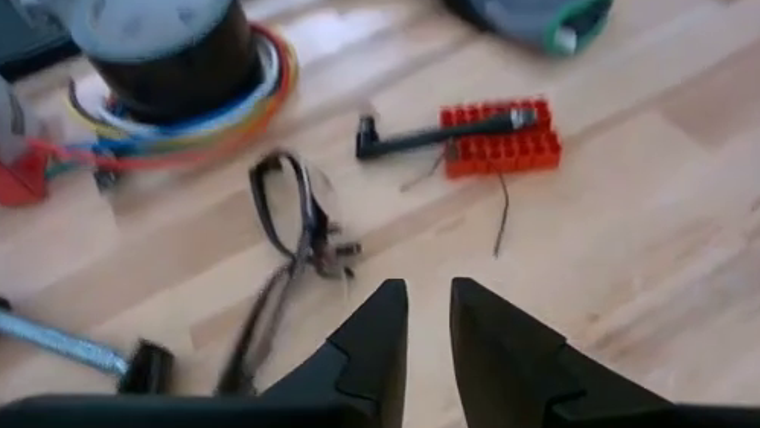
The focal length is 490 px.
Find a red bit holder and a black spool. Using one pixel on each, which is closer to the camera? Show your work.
Red bit holder: pixel (521, 151), depth ≈ 27.8 cm
Black spool: pixel (159, 23), depth ≈ 30.7 cm
Comparison: 27.8 < 30.7
Closer: red bit holder
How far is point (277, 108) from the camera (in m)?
0.35
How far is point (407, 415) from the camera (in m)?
0.22
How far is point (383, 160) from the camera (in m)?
0.30
